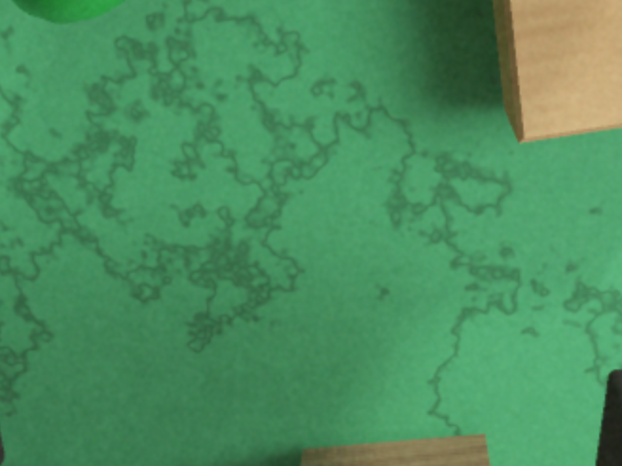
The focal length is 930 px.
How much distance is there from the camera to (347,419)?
183 mm

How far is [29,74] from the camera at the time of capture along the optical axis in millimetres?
162

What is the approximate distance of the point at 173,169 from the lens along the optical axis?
16.7 centimetres

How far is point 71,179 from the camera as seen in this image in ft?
0.55

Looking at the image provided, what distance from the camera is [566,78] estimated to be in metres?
0.13

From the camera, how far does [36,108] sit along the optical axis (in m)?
0.16

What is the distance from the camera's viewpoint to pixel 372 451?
7.14 inches
